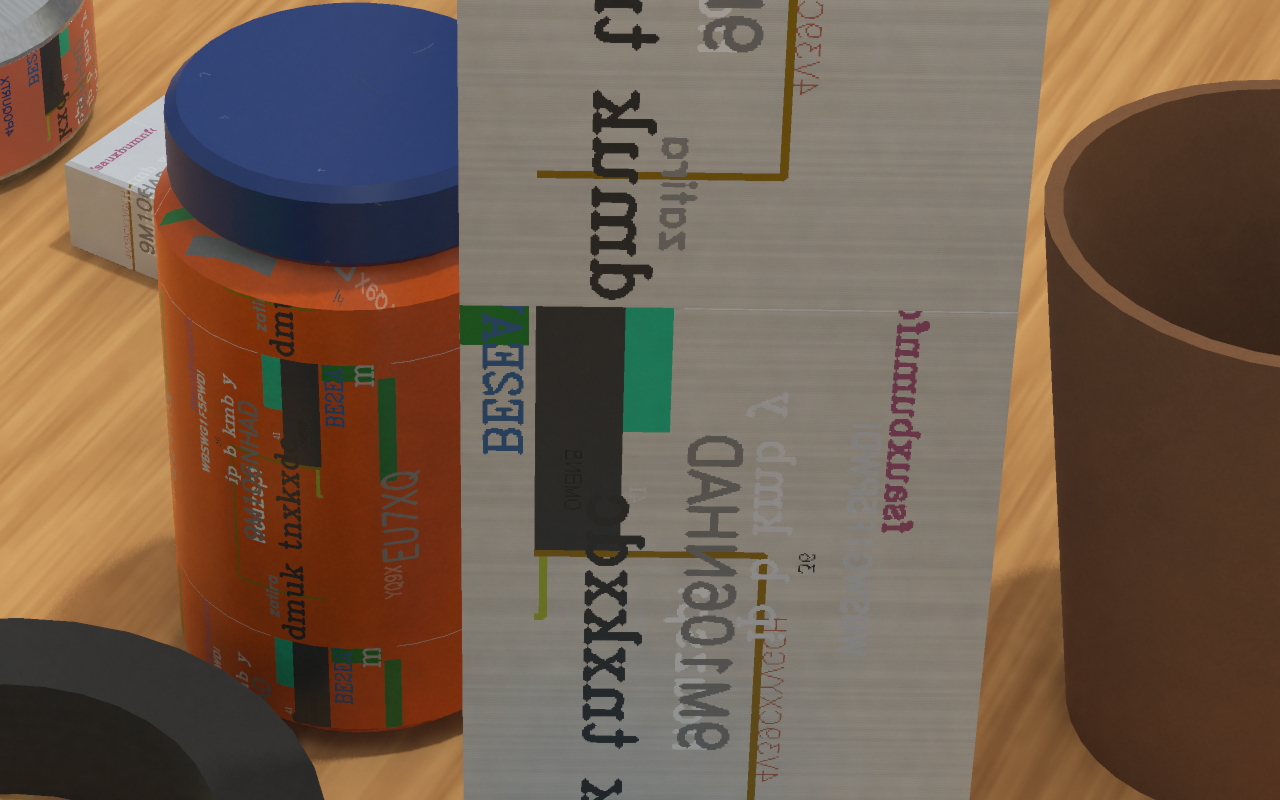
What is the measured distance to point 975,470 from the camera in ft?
1.572

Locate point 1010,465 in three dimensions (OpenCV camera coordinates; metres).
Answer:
(0.070, 0.012, 0.697)

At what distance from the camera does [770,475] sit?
1.572ft

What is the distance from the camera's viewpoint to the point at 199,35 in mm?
818

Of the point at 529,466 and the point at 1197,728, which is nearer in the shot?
the point at 529,466

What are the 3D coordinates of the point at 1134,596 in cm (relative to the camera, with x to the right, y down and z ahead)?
(7.9, 3.2, 59.7)

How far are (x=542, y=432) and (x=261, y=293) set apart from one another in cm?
11.3

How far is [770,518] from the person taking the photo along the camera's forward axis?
1.586ft

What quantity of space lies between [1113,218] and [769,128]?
0.176 metres

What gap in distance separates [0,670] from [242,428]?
5.9cm

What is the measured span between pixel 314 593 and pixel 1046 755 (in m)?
0.128

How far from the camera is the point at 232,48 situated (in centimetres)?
59.7

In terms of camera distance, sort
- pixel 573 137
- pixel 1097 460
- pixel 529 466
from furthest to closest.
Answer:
pixel 1097 460
pixel 529 466
pixel 573 137

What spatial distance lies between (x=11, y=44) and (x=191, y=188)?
0.185 metres

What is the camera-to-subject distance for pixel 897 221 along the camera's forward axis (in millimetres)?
456

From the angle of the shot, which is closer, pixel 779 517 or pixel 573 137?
pixel 573 137

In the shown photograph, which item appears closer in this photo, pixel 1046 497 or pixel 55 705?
pixel 55 705

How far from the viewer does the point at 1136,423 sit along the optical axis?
1.879ft

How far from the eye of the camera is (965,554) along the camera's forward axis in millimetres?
487

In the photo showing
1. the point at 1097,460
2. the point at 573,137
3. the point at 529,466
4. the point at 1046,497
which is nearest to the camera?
the point at 573,137

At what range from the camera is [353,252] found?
1.871 ft

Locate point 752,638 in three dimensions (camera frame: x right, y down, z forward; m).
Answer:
(0.015, 0.032, 0.495)

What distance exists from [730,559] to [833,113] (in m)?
0.070
